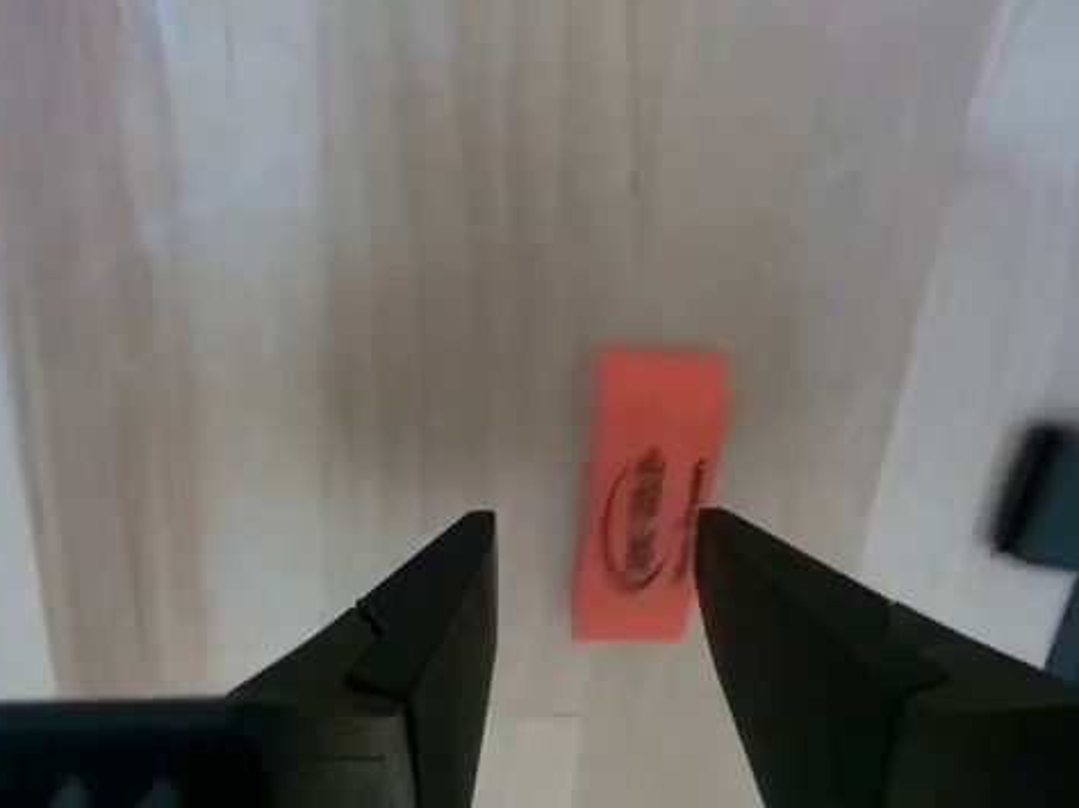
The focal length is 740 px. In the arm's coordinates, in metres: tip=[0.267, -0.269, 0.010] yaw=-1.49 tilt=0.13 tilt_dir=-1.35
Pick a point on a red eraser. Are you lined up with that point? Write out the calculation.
Red eraser: at (649, 495)
Spot straight below the gripper: (572, 491)
Gap right in the picture ≈ 0.013 m
Gap up in the picture ≈ -0.001 m
Picture right, in the arm's axes = (cos(yaw), sin(yaw)) = (cos(-1.49), sin(-1.49)) = (0.081, -0.997)
Picture up, in the arm's axes = (-sin(yaw), cos(yaw)) = (0.997, 0.081)
Move = gap right · picture right + gap up · picture up = 0.013 · (0.081, -0.997) + (-0.001) · (0.997, 0.081) = (0.000, -0.013) m
New position = tip + move = (0.267, -0.269) + (0.000, -0.013) = (0.267, -0.282) m
Distance to move = √(0.000² + (-0.013)²) = 0.013 m
Lined up (within 0.02 m)? 0.013 < 0.02, so yes
